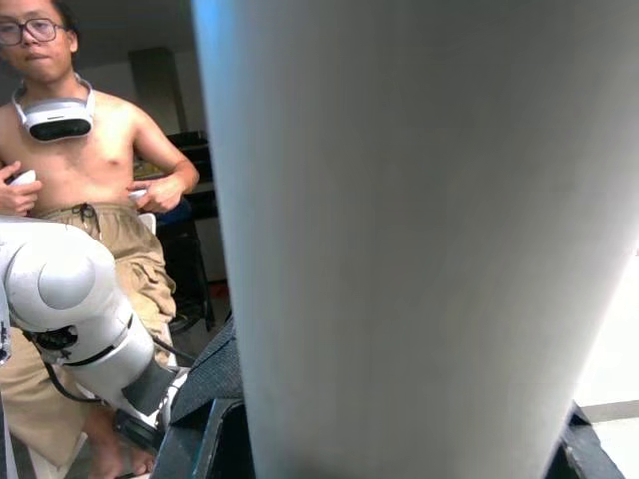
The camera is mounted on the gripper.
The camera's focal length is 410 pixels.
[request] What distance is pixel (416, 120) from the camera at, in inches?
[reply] Roughly 1.7 inches
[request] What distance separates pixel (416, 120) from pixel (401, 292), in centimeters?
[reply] Roughly 2.0 centimeters
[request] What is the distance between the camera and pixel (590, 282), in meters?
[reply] Roughly 0.050 meters
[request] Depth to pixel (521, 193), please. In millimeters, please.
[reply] Roughly 45 millimeters
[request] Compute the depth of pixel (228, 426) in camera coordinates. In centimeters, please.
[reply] Roughly 6.8 centimeters
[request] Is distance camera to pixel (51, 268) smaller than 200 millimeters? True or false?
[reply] False
